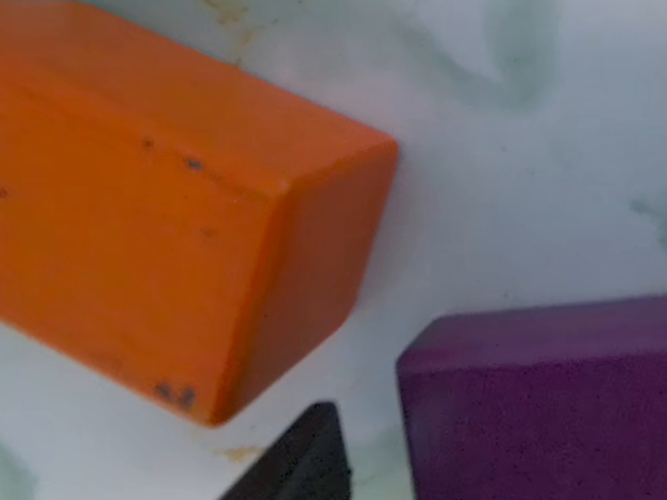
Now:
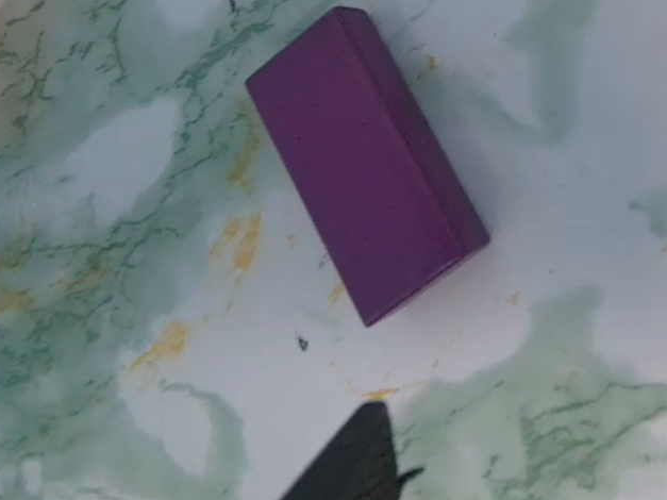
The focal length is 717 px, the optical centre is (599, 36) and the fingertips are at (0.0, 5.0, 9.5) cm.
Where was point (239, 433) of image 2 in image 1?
[31, 495]
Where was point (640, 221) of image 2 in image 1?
[646, 231]
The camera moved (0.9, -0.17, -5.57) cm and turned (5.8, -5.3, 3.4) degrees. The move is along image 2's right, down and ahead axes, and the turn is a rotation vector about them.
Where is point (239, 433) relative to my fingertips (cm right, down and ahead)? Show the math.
Match in image 1: (31, 495)
Lens distortion: small
With the camera's turn undone = (31, 495) rotated by (-5.8, 5.3, -3.4) degrees = (125, 601)
Disparity in y = 601 - 433 = 168 px
Pixels from centre = 601 - 36 = 565 px
Depth = (focal length * move down - pixels from centre * move ahead) / disparity = (717 * (-0.17) - 565 * (-5.57)) / 168 = (-121.89 - (-3147.05)) / 168 = 3025.16 / 168 = 18.0 cm
Right of the camera ~ -9.1 cm
Down from the camera ~ 9.4 cm
From the fingertips = (right, down, depth) - fingertips = (-9.1, 9.4, 18.0) - (0.0, 5.0, 9.5) = (-9.1, 4.4, 8.5) cm
Is that point where the fingertips would close? no
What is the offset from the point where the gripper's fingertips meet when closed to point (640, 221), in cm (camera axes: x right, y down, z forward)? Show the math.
Match in image 1: (646, 231)
Lens distortion: small
With the camera's turn undone = (646, 231) rotated by (-5.8, 5.3, -3.4) degrees = (730, 309)
Disparity in x = 730 - 640 = 90 px
Pixels from centre = 730 - 599 = 131 px
Depth = (focal length * move right - pixels from centre * move ahead) / disparity = (717 * 0.9 - 131 * (-5.57)) / 90 = (645.3 - (-729.67)) / 90 = 1374.97 / 90 = 15.3 cm
Right of the camera ~ 0.9 cm
Down from the camera ~ 3.7 cm
From the fingertips = (right, down, depth) - fingertips = (0.9, 3.7, 15.3) - (0.0, 5.0, 9.5) = (0.9, -1.3, 5.8) cm
Is that point where the fingertips would close? no
